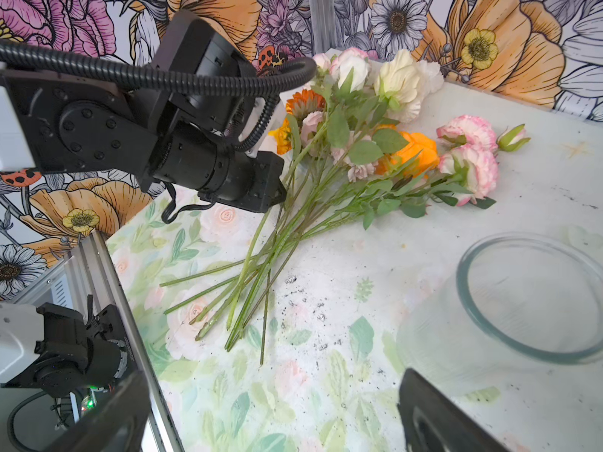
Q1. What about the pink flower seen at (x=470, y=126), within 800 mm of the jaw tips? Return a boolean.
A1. True

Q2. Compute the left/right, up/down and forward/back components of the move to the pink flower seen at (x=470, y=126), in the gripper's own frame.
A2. Right 279 mm; up 61 mm; forward 318 mm

